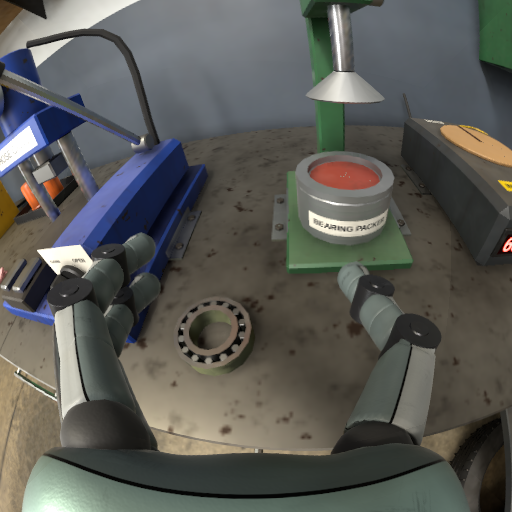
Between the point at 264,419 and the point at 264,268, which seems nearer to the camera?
the point at 264,419

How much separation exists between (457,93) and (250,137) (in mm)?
638

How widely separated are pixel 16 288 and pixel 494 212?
57.4 cm

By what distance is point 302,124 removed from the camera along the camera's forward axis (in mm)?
614

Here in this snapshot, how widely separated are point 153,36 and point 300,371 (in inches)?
31.00

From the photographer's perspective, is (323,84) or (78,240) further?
(78,240)

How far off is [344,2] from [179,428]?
367mm

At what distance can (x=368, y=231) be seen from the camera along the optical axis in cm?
24.0

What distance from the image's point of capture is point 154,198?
0.307 metres

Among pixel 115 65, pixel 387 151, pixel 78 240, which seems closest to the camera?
pixel 78 240

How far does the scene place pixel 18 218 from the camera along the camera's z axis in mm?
558

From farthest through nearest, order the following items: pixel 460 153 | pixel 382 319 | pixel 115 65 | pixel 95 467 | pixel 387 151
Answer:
pixel 115 65 > pixel 387 151 > pixel 460 153 > pixel 382 319 > pixel 95 467

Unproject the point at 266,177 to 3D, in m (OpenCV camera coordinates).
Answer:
(0.018, -0.136, 0.417)

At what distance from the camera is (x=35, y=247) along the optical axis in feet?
0.988

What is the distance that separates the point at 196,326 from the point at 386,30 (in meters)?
0.752

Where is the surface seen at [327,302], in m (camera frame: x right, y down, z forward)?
(0.069, 0.045, 0.230)

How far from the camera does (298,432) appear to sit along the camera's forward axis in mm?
152

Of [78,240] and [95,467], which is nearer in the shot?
[95,467]

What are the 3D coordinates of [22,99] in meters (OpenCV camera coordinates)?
(-0.328, -0.220, 0.186)

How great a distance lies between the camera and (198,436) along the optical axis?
0.159 m

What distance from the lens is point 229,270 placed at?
11.00 inches

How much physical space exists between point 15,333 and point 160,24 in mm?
761

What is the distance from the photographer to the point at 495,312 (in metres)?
0.172
